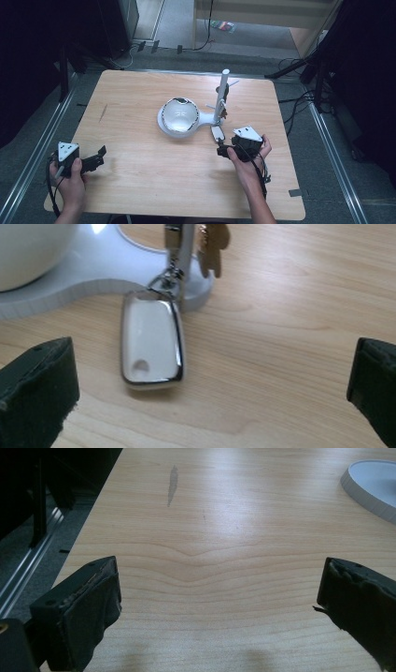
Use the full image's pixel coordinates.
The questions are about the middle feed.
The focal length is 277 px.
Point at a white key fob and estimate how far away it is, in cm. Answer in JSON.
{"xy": [151, 339], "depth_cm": 17.4}
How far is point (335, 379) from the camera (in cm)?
19.4
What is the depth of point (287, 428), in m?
0.170
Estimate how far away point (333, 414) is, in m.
0.178
